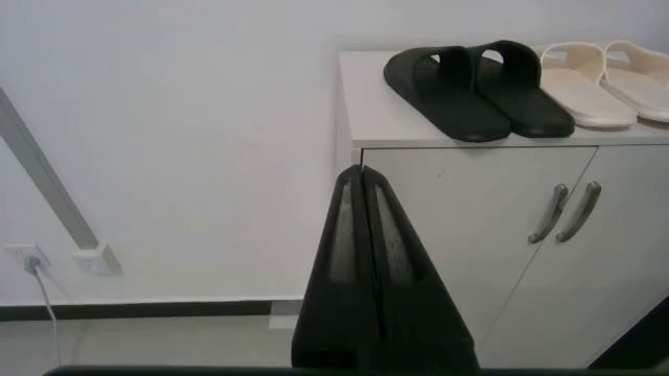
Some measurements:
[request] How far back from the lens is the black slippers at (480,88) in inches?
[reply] 12.9 inches.
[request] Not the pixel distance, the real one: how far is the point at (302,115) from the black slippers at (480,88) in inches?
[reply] 10.5 inches.
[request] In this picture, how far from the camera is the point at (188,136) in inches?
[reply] 20.7 inches.
